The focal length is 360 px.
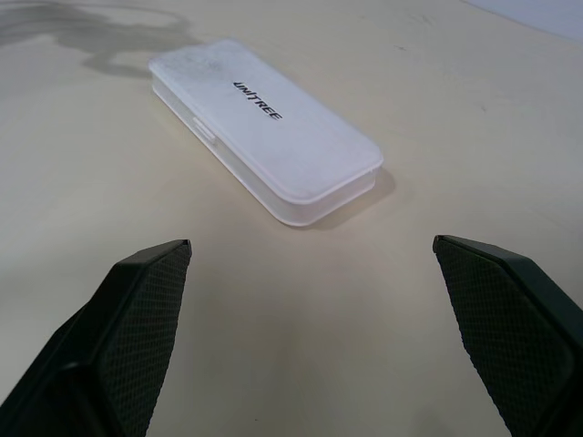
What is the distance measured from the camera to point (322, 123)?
0.723 ft

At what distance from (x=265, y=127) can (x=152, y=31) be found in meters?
0.21

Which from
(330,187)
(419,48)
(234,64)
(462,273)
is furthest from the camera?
(419,48)

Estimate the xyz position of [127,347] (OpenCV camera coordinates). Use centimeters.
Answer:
(-2.8, 2.3, 6.3)

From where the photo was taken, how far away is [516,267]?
0.07 metres

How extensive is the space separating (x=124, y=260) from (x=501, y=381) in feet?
0.27

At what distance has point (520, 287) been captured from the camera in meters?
0.07

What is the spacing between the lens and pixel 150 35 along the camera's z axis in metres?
0.34

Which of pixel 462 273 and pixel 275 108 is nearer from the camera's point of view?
pixel 462 273

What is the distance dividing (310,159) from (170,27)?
252 millimetres

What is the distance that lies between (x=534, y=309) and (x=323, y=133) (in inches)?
6.57

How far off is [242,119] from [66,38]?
228 millimetres

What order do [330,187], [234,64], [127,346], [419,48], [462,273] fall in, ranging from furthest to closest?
1. [419,48]
2. [234,64]
3. [330,187]
4. [462,273]
5. [127,346]

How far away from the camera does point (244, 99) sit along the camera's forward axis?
23.1cm

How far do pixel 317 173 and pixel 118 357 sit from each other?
14.6 cm

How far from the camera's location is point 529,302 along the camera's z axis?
0.210ft

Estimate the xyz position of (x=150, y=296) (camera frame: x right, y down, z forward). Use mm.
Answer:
(-28, 16, 73)

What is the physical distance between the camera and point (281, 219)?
7.78 inches

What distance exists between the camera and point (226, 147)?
208 mm

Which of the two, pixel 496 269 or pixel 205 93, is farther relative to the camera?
pixel 205 93

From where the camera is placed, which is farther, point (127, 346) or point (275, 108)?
point (275, 108)

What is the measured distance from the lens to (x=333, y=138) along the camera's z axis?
8.35 inches

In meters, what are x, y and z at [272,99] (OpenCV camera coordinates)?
(-0.009, -0.077, 0.234)
